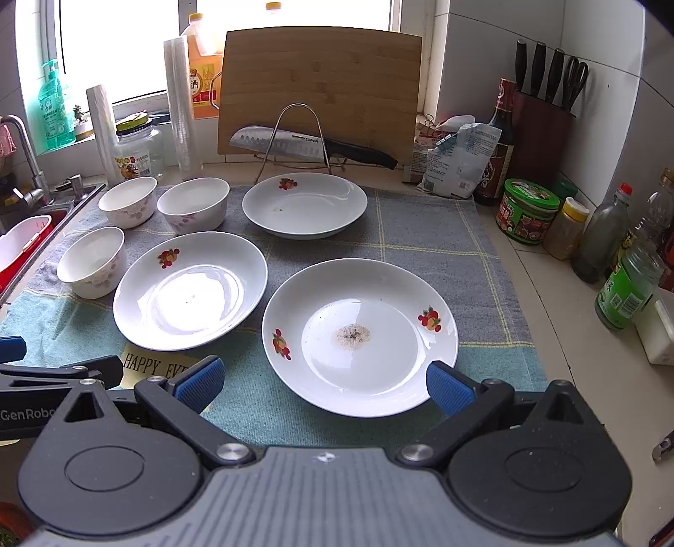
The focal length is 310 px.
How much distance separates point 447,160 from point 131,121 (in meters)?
0.60

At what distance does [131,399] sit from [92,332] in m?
0.31

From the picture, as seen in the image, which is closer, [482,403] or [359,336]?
[482,403]

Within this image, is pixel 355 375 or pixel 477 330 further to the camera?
pixel 477 330

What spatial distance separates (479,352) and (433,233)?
21.0cm

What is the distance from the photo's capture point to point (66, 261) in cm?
31.4

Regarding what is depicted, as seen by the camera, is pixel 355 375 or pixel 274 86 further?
pixel 274 86

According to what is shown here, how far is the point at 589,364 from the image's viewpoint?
0.28 m

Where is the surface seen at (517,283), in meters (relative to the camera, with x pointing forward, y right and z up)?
(0.374, 0.263, 0.007)

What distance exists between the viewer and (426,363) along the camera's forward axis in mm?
272

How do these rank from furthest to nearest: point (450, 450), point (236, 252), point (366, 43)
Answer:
point (366, 43), point (236, 252), point (450, 450)

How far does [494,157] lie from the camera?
1.486 feet

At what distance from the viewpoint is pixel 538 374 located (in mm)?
268

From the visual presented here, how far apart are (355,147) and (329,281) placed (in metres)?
0.28

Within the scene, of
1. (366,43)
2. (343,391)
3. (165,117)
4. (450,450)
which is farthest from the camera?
(165,117)

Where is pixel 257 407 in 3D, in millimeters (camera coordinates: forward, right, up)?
(251, -59, -102)

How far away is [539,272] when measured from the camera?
1.289 feet

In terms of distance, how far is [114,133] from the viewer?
1.677 ft

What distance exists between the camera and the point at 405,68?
0.43m

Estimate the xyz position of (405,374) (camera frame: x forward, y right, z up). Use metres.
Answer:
(0.272, 0.072, -0.078)

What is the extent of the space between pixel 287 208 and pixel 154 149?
34.0 cm

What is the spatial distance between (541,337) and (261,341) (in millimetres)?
321

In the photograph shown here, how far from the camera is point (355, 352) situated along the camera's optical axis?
0.952 feet
